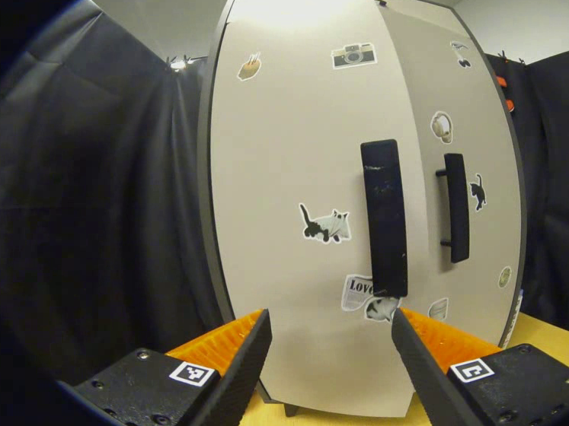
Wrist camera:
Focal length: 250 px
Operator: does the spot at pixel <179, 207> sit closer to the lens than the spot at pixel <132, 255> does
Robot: Nope.
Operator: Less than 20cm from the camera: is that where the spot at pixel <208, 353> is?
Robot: Yep.
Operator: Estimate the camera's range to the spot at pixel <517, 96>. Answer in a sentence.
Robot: Its depth is about 60.9cm.
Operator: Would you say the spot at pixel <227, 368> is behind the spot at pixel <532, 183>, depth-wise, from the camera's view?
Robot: Nope.
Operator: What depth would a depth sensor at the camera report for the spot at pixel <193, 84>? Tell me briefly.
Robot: About 92.3cm.
